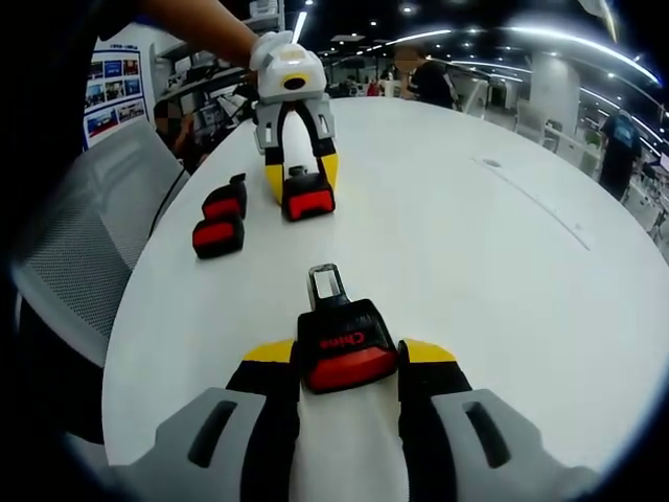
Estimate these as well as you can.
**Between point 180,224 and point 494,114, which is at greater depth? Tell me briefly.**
I'd go with point 494,114.

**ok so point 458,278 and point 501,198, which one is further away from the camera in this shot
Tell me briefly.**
point 501,198

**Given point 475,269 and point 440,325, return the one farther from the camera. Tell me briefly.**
The more distant is point 475,269.

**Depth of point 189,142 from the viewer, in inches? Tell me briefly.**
Roughly 64.6 inches.

